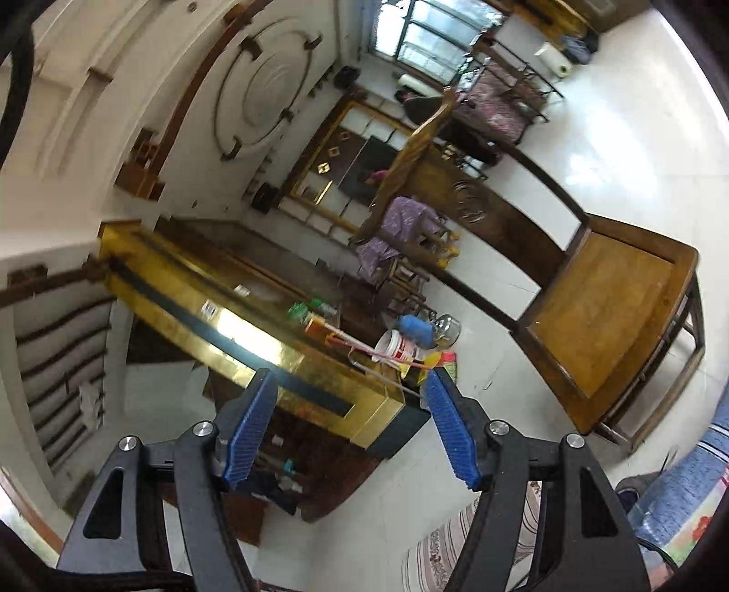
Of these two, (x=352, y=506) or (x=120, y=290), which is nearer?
(x=120, y=290)

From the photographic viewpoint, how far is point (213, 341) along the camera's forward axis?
1.15 m

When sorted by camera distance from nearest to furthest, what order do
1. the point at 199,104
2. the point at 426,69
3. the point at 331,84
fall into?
1. the point at 199,104
2. the point at 426,69
3. the point at 331,84

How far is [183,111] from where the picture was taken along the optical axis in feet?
4.08

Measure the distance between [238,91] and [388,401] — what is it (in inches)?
105.82

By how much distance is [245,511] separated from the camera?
2014mm

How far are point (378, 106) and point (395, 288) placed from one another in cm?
289.6

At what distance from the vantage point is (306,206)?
386.1 cm

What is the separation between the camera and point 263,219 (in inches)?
153.66

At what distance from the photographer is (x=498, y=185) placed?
2051mm

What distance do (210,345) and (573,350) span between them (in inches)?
50.58

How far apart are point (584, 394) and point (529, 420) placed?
567 millimetres

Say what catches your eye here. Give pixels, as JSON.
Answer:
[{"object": "wooden chair", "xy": [606, 319]}]

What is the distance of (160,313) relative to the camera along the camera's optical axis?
1117 mm

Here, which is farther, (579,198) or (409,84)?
(409,84)

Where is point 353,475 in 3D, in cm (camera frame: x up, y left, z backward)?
(-109.5, -1.9, -149.9)

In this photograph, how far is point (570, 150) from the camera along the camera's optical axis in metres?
1.19

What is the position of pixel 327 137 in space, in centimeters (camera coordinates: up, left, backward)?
(236.0, 33.5, -362.4)
